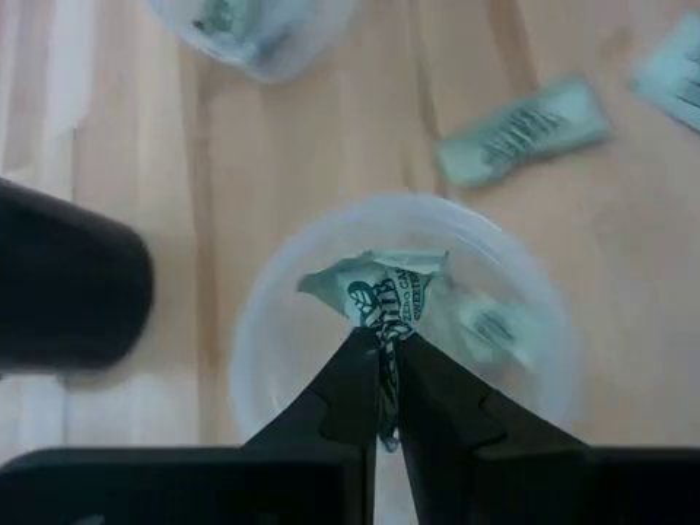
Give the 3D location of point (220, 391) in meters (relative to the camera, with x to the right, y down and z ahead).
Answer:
(-0.061, 0.061, 0.221)

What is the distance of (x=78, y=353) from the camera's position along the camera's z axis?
0.222 meters

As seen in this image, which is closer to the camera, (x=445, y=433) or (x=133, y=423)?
(x=445, y=433)

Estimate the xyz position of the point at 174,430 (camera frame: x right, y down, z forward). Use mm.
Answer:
(-86, 82, 227)

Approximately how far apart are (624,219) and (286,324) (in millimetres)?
127

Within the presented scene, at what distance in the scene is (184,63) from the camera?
0.918 ft

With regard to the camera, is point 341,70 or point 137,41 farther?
point 137,41

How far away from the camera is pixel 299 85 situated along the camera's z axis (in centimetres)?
24.2

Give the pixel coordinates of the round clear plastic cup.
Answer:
(531, 292)

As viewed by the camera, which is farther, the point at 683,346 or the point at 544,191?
the point at 544,191

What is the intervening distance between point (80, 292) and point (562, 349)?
0.197m

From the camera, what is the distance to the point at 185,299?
241mm

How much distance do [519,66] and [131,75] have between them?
23.4 cm

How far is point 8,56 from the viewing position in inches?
14.21

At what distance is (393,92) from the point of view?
219mm

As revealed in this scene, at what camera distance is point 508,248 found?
0.134 metres

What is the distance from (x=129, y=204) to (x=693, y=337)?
275 millimetres

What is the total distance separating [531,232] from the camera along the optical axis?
182mm
